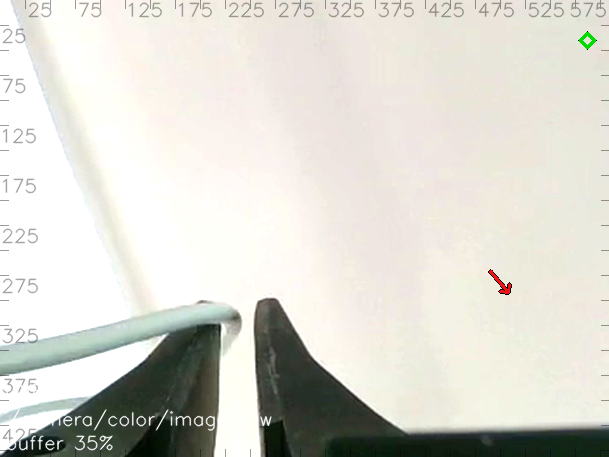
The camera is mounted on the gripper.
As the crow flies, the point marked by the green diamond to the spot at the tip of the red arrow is 0.178 m.
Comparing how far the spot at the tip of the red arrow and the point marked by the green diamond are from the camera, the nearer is the point marked by the green diamond.
